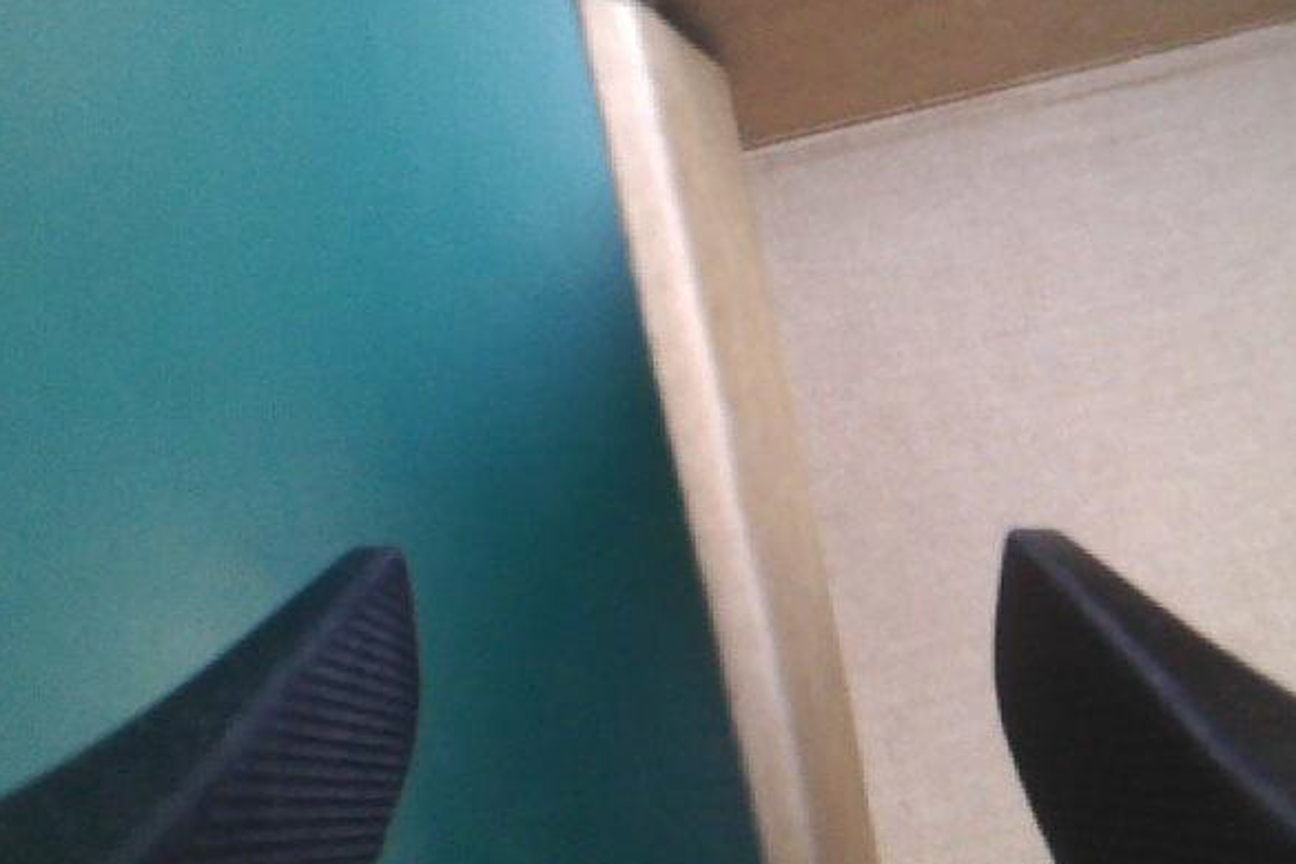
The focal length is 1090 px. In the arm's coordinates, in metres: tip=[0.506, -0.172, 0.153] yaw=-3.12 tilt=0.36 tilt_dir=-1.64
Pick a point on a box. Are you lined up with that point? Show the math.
Box: at (1009, 151)
Where the gripper would land: (690, 508)
Offset right in the image ≈ 0.055 m
Offset up in the image ≈ 0.060 m
Image right, in the arm's axes = (cos(yaw), sin(yaw)) = (cos(-3.12), sin(-3.12)) = (-1.000, -0.022)
Image up, in the arm's axes = (-sin(yaw), cos(yaw)) = (0.022, -1.000)
Move = offset right × image right + offset up × image up = 0.055 × (-1.000, -0.022) + 0.060 × (0.022, -1.000) = (-0.054, -0.061) m
Goal = tip + move = (0.506, -0.172) + (-0.054, -0.061) = (0.452, -0.233) m
Length of the move = √((-0.054)² + (-0.061)²) = 0.081 m
Lined up (within 0.02 m)? 0.081 ≥ 0.02, so no
